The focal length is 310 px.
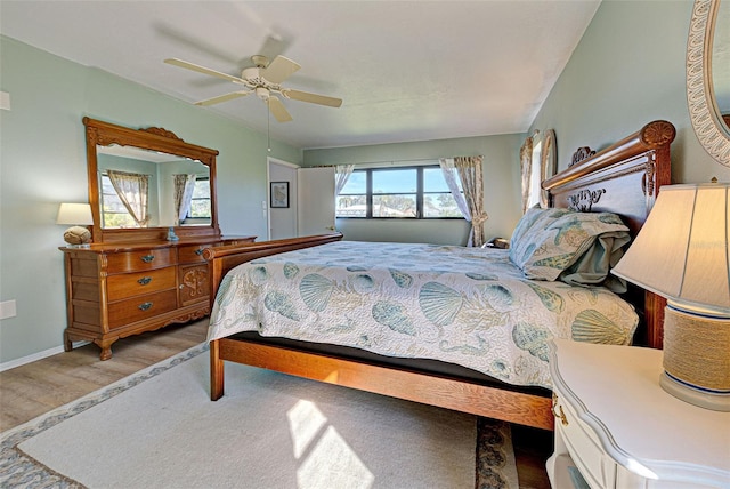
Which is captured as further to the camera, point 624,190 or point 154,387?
point 154,387

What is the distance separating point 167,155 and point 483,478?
391 centimetres

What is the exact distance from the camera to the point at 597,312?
1.28 m

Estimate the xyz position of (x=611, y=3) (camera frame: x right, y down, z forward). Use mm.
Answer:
(1412, -1373, 1798)

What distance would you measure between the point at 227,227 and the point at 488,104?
3635mm

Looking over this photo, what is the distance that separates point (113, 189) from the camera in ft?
9.79

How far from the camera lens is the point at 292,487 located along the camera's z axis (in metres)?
1.32

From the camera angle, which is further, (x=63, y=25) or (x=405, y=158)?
(x=405, y=158)

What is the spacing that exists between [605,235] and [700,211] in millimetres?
773

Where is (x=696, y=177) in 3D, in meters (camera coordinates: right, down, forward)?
(1.20, -0.24, 1.14)

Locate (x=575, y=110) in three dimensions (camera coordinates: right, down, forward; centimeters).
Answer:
(164, -104, 245)

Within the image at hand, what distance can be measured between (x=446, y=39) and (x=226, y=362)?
2963 mm

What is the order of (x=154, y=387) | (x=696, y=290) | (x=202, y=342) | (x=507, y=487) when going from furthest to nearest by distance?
(x=202, y=342)
(x=154, y=387)
(x=507, y=487)
(x=696, y=290)

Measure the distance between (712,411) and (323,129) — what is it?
4.69m

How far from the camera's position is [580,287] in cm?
139

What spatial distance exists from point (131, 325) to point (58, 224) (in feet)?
3.33

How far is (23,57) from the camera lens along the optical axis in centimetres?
240

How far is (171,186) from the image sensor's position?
3.53 m

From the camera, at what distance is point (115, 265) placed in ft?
8.61

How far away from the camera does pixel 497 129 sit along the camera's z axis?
4629 mm

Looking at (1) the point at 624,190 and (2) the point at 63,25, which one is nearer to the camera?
(1) the point at 624,190

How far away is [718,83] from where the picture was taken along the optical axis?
3.27ft

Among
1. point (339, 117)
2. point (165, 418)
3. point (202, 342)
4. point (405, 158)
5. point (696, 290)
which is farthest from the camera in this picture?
point (405, 158)
